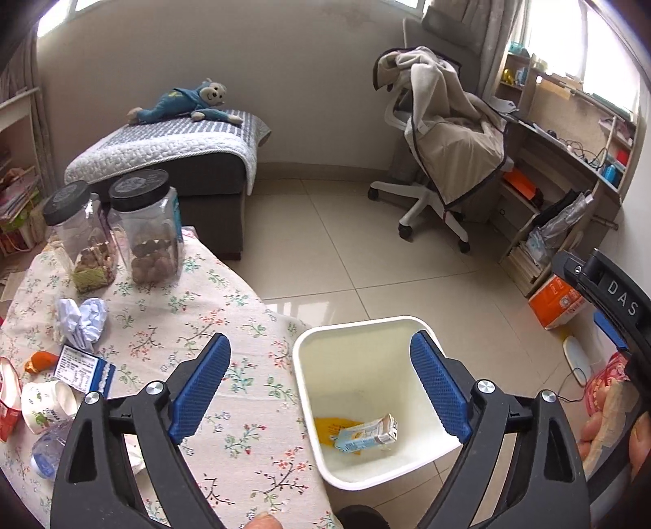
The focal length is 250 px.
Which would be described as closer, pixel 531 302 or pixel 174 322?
pixel 174 322

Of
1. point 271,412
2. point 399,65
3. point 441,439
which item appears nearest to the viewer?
point 271,412

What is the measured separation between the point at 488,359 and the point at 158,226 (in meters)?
0.91

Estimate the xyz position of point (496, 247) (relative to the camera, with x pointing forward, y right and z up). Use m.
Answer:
(1.173, 1.000, 0.126)

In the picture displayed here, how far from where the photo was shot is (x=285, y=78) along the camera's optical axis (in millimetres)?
853

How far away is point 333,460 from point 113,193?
22.89 inches

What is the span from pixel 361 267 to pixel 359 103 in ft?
2.70

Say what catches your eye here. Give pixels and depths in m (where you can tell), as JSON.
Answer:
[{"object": "white trash bin", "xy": [303, 368]}, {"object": "white cup", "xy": [47, 405]}, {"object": "orange scrap", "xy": [41, 361]}, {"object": "yellow wrapper", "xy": [332, 427], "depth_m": 0.445}, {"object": "red carton", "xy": [8, 403]}, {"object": "plastic bottle", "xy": [49, 448]}]

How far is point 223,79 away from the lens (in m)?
0.77

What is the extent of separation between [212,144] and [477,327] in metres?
0.96

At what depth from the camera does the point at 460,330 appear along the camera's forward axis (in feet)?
2.35

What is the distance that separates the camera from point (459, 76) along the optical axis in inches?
29.20

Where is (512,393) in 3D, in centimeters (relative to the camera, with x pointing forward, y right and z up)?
(55.9, 61.7, -39.9)

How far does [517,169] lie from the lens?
103.1 cm

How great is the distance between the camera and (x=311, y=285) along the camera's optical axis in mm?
748

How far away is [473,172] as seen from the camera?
0.69 metres

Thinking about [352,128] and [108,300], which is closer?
[108,300]

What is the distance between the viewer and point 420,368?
9.8 cm
